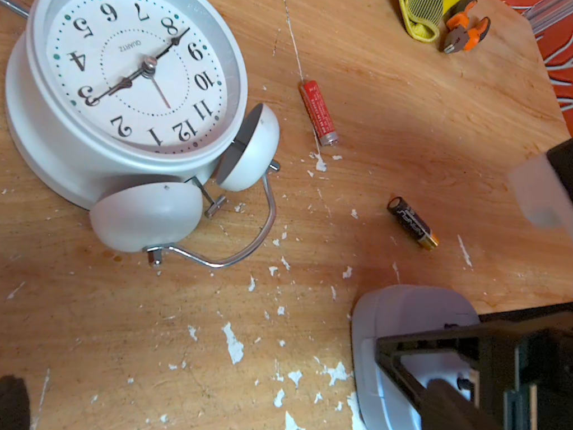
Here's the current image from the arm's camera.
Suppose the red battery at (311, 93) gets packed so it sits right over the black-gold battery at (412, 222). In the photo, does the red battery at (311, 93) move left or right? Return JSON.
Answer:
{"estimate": "right"}
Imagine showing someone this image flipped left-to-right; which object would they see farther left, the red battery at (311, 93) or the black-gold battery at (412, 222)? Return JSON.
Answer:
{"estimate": "the black-gold battery"}
